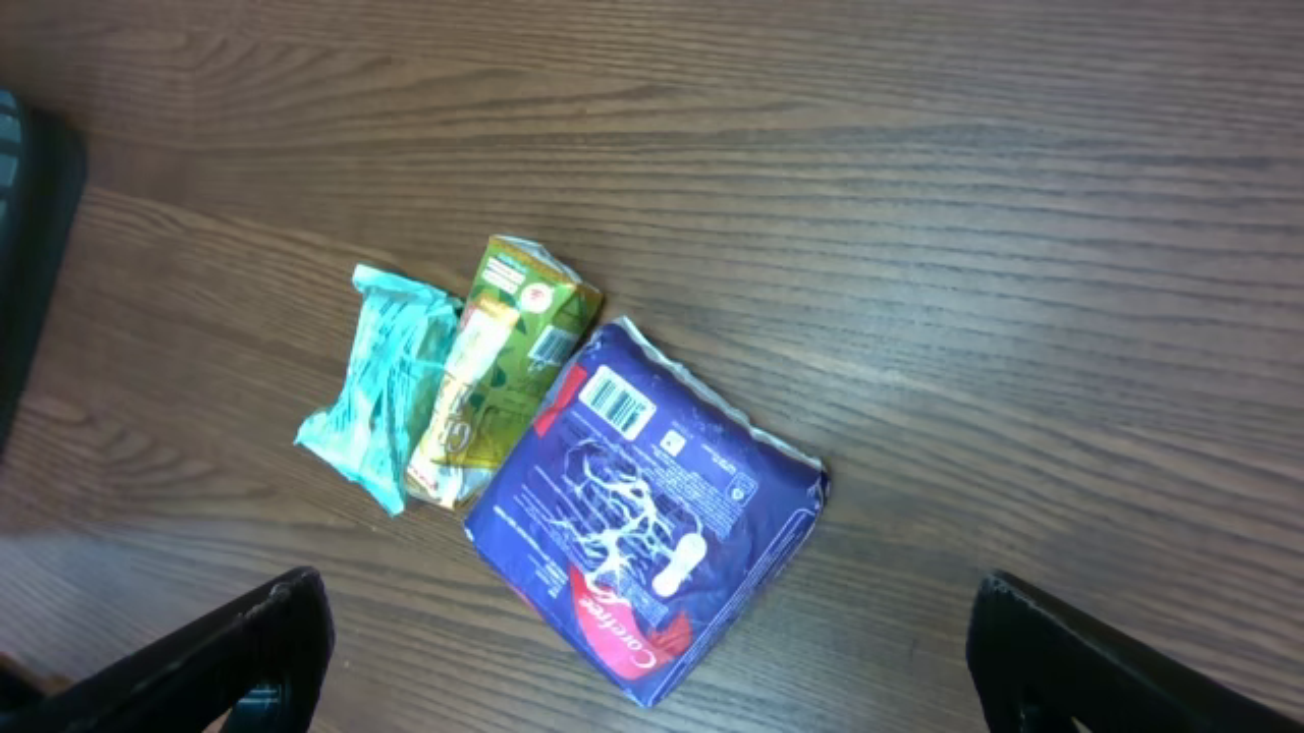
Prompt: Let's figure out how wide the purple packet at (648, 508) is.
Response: Close to 12.0 cm.

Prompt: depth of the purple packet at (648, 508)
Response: Somewhere near 27.9 cm.

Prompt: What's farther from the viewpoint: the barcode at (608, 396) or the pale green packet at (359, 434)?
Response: The pale green packet sits farther back.

